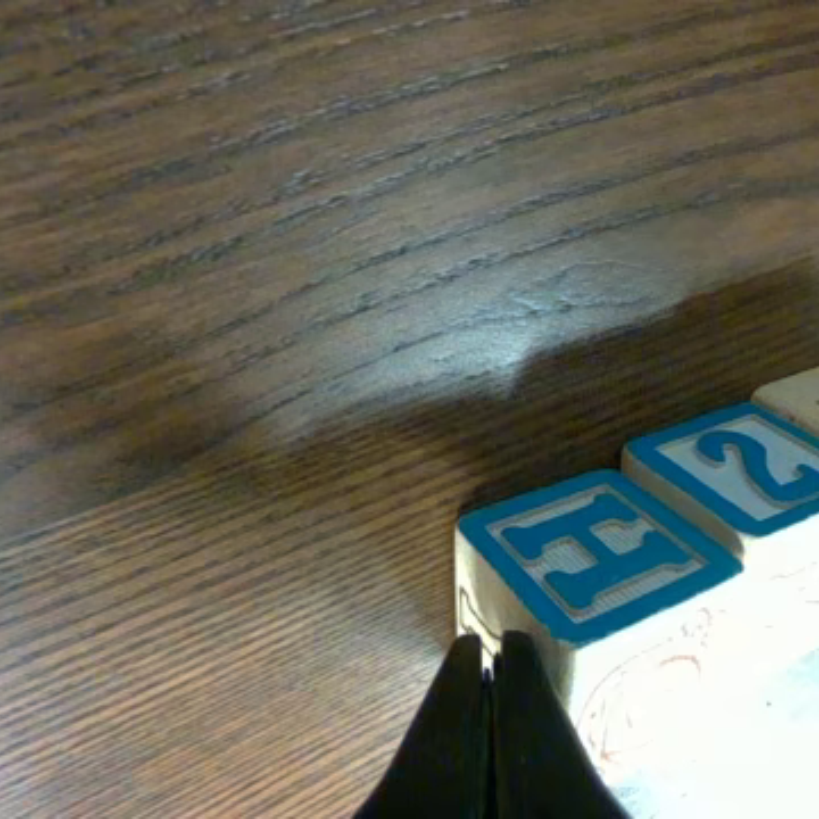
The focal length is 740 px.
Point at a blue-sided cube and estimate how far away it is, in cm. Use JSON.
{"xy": [599, 558], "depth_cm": 9.9}
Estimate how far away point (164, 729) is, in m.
0.10
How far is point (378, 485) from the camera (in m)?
0.10
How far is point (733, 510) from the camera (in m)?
0.10
